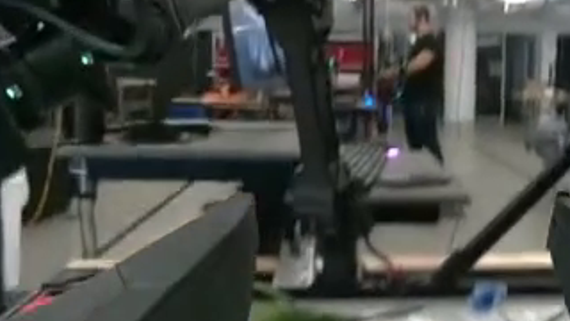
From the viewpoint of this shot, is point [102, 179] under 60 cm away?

no

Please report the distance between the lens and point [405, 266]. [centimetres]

Estimated at 82.8 cm.

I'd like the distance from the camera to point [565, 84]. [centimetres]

Depth: 479.2 cm.

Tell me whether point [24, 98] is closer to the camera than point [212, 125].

yes

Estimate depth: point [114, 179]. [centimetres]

118.4 cm.

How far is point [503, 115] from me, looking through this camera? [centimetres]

I'd say 501.0 cm.

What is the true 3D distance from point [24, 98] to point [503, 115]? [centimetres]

Looks like 510.1 cm.

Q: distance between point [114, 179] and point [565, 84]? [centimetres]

462.1 cm or so.

